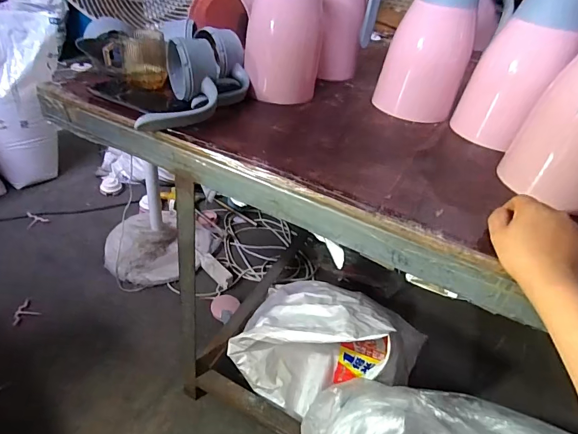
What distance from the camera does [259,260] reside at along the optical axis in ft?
4.60

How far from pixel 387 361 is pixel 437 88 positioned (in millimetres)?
520

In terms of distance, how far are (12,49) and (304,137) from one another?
1.42 metres

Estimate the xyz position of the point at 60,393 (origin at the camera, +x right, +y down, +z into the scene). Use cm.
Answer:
(-59.3, 45.6, 94.8)

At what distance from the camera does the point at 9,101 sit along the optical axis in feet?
4.67

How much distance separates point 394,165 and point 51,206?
1.44m

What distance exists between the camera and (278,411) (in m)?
0.89

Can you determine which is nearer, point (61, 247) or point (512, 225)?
point (512, 225)

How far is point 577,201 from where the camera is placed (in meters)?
0.55

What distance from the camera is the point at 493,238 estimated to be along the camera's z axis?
439 mm

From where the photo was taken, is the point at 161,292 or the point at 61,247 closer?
the point at 161,292

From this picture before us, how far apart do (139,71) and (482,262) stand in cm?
61.4

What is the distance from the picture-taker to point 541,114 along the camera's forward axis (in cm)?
55.7

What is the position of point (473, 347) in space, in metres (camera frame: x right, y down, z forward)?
(0.557, 0.398, 1.216)

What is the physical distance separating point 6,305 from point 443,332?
1.35 m

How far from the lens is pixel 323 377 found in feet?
3.35

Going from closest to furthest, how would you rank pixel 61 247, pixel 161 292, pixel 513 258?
pixel 513 258 → pixel 161 292 → pixel 61 247

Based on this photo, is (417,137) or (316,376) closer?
(417,137)

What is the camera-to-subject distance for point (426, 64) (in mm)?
698

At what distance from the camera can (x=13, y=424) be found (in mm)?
871

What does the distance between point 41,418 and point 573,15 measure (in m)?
1.31

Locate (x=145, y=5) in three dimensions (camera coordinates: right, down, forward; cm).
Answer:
(-31.1, -45.2, 82.1)

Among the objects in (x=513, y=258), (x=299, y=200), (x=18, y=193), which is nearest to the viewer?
(x=513, y=258)
